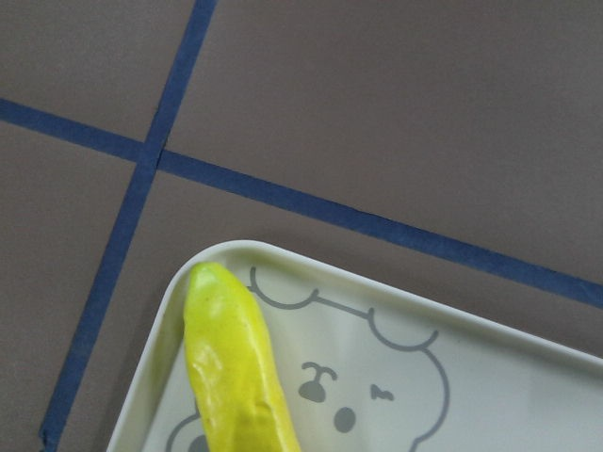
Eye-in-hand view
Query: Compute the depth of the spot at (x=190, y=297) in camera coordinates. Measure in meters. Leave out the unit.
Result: 0.167
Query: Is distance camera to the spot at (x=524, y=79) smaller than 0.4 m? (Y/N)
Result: Y.
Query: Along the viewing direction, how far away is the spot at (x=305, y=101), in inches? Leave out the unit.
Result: 7.9
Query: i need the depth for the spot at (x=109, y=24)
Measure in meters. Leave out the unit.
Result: 0.208
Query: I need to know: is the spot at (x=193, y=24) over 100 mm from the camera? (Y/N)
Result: Y.
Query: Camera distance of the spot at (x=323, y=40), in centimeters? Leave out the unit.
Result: 20.5
